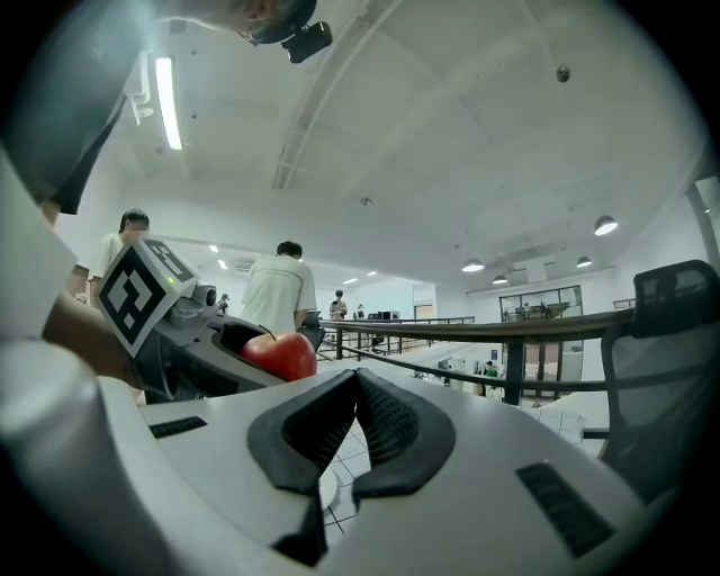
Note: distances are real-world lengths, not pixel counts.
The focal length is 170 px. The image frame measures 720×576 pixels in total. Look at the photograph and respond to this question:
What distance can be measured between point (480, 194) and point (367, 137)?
2.30 meters

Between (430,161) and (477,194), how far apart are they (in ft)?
3.91

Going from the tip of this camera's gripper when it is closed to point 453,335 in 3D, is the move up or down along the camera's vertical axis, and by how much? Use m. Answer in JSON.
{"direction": "down", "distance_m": 0.181}

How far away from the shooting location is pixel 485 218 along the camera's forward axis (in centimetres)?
314.6

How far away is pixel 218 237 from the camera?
2384mm

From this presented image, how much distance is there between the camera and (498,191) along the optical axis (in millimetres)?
2402

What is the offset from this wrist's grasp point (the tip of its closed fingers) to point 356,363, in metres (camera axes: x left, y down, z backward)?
(0.021, 0.472, -0.951)

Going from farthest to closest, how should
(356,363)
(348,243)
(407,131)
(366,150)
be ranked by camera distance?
(348,243) > (366,150) > (407,131) > (356,363)

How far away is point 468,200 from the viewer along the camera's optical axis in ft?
9.29

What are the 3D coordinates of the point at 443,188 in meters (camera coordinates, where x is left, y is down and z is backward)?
(-1.541, -1.772, -2.711)

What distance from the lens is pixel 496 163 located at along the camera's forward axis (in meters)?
1.93

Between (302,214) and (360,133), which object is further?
(302,214)

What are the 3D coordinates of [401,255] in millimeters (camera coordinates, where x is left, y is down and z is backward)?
(-966, -674, -3930)

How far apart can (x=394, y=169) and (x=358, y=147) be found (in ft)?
2.31

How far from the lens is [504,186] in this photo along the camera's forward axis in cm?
225.0

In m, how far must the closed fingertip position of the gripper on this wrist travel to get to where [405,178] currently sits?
3.28

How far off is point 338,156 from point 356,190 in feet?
2.61

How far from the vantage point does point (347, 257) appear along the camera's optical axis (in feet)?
11.20

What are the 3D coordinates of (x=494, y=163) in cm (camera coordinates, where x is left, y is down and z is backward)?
(-213.9, -192.7, -194.2)

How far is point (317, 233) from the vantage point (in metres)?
3.12

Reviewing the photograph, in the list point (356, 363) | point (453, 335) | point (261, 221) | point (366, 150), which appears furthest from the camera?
point (261, 221)

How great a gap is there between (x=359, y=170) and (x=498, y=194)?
263.6 cm

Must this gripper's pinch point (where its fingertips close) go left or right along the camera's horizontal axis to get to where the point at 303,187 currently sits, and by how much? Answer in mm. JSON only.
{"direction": "left", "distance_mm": 1077}

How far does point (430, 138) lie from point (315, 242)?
2.56 m

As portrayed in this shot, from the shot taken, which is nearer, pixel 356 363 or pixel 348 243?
pixel 356 363

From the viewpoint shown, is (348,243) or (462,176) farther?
(348,243)

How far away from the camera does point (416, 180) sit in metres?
2.66
